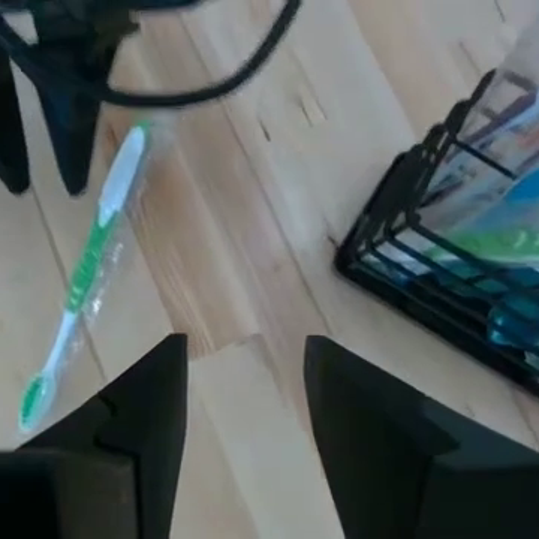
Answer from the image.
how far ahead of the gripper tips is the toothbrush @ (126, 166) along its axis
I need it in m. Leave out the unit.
0.182
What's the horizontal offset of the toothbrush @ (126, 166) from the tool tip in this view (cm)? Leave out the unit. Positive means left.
+5.3
